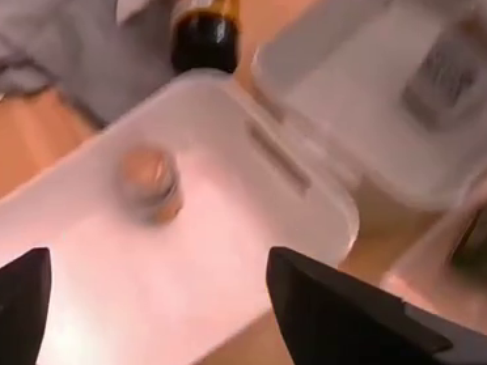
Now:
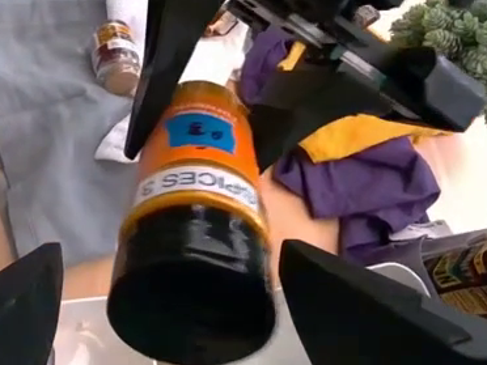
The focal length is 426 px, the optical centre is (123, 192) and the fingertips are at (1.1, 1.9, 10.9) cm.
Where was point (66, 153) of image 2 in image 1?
[93, 32]
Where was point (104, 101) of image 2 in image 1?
out of view
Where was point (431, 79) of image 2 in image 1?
out of view
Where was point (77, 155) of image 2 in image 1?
[103, 28]
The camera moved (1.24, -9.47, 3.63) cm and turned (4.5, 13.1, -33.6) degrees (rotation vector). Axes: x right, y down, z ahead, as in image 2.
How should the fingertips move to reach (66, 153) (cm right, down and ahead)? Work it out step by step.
In image 1: (93, 32)
Lens distortion: small
With the camera's turn undone = (93, 32) rotated by (-4.5, -13.1, 33.6) degrees = (85, 47)
Shift in y = 47 - 153 = -106 px
Pixels from centre = 47 - 192 = -145 px
Depth = (focal length * move down - pixels from centre * move ahead) / shift = (426 * (-9.47) - (-145) * 3.63) / (-106) = (-4034.22 - (-526.35)) / (-106) = -3507.87 / (-106) = 33.1 cm
Right of the camera = (x - centre x) * depth / focal length = (66 - 123) * 33.1 / 426 = -4.4 cm
Down from the camera = (y - centre y) * depth / focal length = (153 - 192) * 33.1 / 426 = -3.0 cm
Offset = (right, down, depth) - fingertips = (-4.4, -3.0, 33.1) - (1.1, 1.9, 10.9) = (-5.5, -4.9, 22.2) cm
Between the fingers? no
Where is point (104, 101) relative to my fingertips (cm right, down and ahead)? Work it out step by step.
In image 1: out of view, so can't triangulate
Depth ≈ 35.8 cm
Right of the camera = (x - centre x) * depth / focal length = (104 - 123) * 35.8 / 426 = -1.6 cm
Down from the camera = (y - centre y) * depth / focal length = (101 - 192) * 35.8 / 426 = -7.6 cm
Offset = (right, down, depth) - fingertips = (-1.6, -7.6, 35.8) - (1.1, 1.9, 10.9) = (-2.7, -9.5, 24.9) cm
Between the fingers? no
